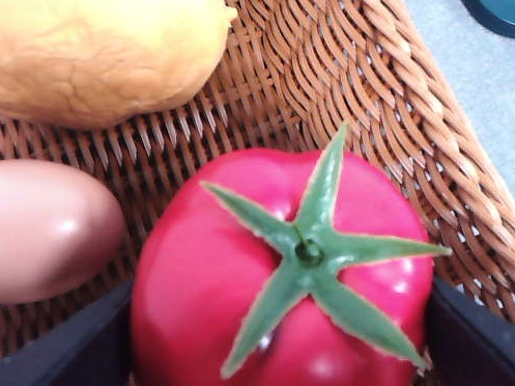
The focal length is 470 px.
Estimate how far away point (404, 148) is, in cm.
14.5
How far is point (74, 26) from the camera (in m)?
0.135
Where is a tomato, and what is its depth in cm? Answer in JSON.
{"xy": [286, 290], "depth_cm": 9.2}
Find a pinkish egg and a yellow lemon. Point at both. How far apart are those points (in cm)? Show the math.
Pinkish egg: at (28, 227), depth ≈ 13.7 cm
Yellow lemon: at (80, 20), depth ≈ 13.5 cm
Difference in the image plane ≈ 6.2 cm
Depth difference = 13.7 - 13.5 = 0.2 cm
Straight-line distance = sqrt(difference in the image plane^2 + depth difference^2) = sqrt(6.2^2 + 0.2^2) = 6.2 cm
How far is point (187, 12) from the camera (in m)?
0.149
